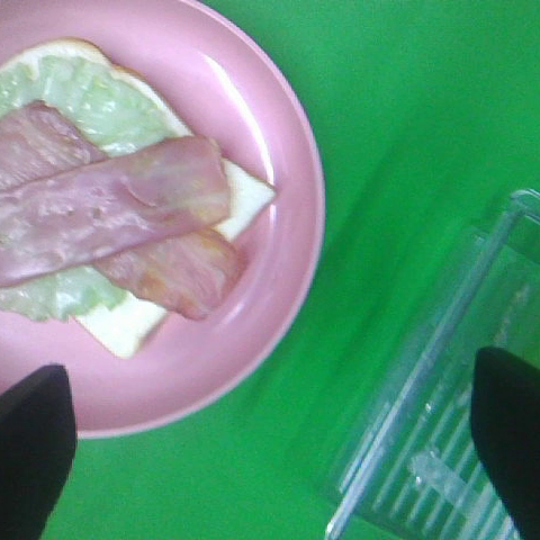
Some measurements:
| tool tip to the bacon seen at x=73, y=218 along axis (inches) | 5.6 |
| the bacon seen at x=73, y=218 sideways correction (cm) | left by 8.3 |
